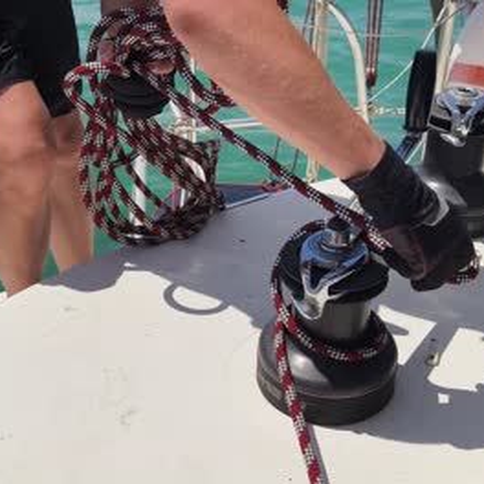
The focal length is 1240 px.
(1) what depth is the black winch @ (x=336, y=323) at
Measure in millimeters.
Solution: Around 1255mm.
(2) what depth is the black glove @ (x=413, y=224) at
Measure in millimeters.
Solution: Around 1259mm.
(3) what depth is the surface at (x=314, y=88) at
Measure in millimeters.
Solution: Around 1203mm.
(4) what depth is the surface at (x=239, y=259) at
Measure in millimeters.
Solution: Around 1550mm.
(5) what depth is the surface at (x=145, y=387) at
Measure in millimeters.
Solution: Around 1327mm.
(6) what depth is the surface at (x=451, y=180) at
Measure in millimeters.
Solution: Around 1511mm.
